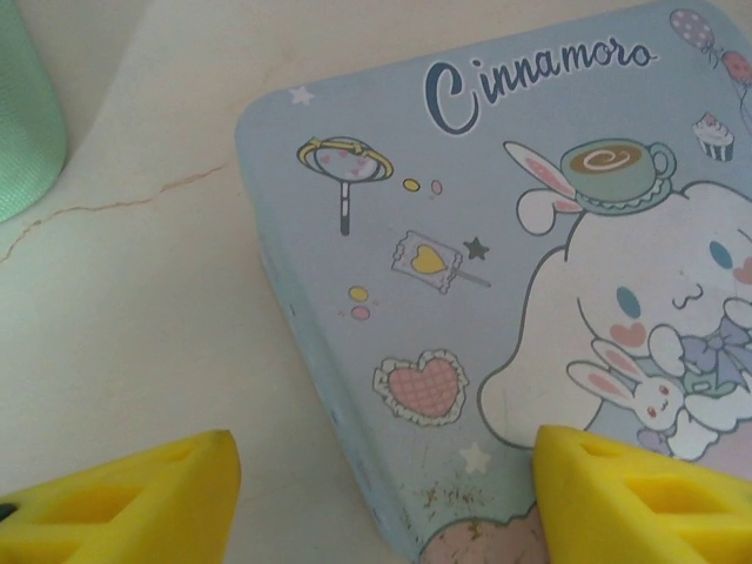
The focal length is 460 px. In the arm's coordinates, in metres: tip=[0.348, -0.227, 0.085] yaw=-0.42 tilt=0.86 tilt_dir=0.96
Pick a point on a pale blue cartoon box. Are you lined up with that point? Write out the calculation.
Pale blue cartoon box: pixel (505, 223)
Where the gripper would land, going straight down: (384, 453)
Offset right in the image ≈ 0.029 m
Offset up in the image ≈ 0.051 m
Image right, in the arm's axes = (cos(yaw), sin(yaw)) = (cos(-0.42), sin(-0.42)) = (0.913, -0.408)
Image up, in the arm's axes = (-sin(yaw), cos(yaw)) = (0.408, 0.913)
Move = offset right × image right + offset up × image up = 0.029 × (0.913, -0.408) + 0.051 × (0.408, 0.913) = (0.047, 0.035) m
Target = tip + move = (0.348, -0.227) + (0.047, 0.035) = (0.395, -0.192) m
Distance to move = √(0.047² + 0.035²) = 0.059 m
Lined up (within 0.02 m)? 0.059 ≥ 0.02, so no
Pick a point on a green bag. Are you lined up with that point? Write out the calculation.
Green bag: pixel (32, 126)
Where the gripper would land, going straight down: (384, 453)
Offset right in the image ≈ -0.107 m
Offset up in the image ≈ 0.100 m
Image right, in the arm's axes = (cos(yaw), sin(yaw)) = (cos(-0.42), sin(-0.42)) = (0.913, -0.408)
Image up, in the arm's axes = (-sin(yaw), cos(yaw)) = (0.408, 0.913)
Move = offset right × image right + offset up × image up = -0.107 × (0.913, -0.408) + 0.100 × (0.408, 0.913) = (-0.057, 0.135) m
Target = tip + move = (0.348, -0.227) + (-0.057, 0.135) = (0.291, -0.092) m
Distance to move = √((-0.057)² + 0.135²) = 0.147 m
Lined up (within 0.02 m)? 0.147 ≥ 0.02, so no
